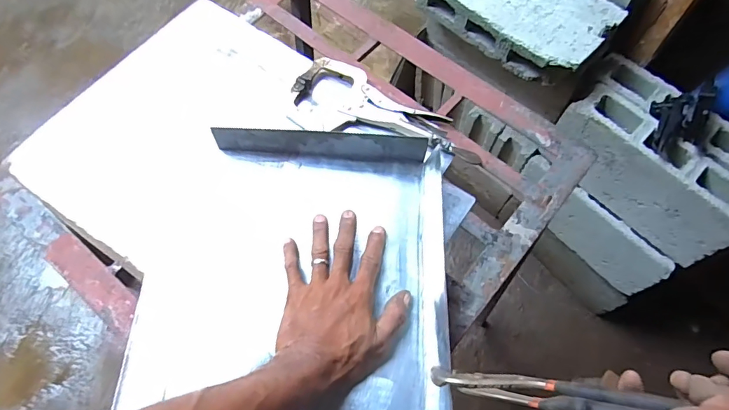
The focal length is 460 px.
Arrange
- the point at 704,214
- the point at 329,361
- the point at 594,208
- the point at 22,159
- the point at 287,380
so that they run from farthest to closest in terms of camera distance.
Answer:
the point at 594,208 → the point at 704,214 → the point at 22,159 → the point at 329,361 → the point at 287,380

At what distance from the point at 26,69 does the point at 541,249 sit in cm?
194.7

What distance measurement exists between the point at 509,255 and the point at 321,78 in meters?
0.335

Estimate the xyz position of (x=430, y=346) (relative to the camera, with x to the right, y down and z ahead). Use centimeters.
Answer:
(6.8, 14.6, 47.1)

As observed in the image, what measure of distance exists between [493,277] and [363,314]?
0.159 meters

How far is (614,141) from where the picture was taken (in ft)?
2.973

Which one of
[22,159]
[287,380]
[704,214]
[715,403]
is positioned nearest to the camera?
[715,403]

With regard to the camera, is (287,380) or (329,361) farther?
(329,361)

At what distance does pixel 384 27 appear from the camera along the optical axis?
669 millimetres

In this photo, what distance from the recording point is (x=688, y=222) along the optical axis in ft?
2.949

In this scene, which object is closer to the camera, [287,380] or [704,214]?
[287,380]

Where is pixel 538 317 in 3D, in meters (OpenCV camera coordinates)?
(0.520, 0.336, 1.361)

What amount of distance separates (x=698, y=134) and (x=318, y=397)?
879 mm

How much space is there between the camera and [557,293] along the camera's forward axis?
1.369 m

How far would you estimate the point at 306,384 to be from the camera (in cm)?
40.4

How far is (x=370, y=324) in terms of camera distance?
45.5 centimetres

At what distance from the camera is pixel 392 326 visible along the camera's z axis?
46.4cm

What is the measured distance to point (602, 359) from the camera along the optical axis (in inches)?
54.01

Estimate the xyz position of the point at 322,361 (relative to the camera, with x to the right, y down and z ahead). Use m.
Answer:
(-0.039, 0.145, 0.427)

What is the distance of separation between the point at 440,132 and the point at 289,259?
0.249m

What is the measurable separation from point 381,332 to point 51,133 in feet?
1.592

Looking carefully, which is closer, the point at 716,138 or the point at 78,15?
the point at 716,138

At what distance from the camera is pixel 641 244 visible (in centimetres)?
100.5
